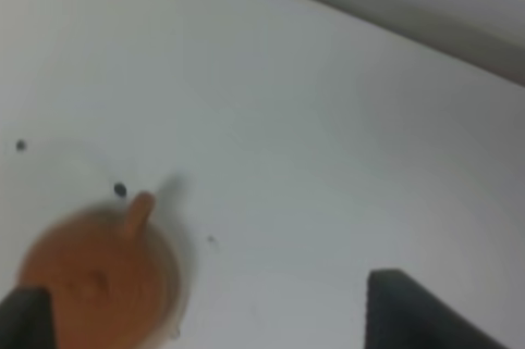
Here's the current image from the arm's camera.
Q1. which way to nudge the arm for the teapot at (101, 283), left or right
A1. Left.

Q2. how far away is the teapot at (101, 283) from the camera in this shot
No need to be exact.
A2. 38 cm.

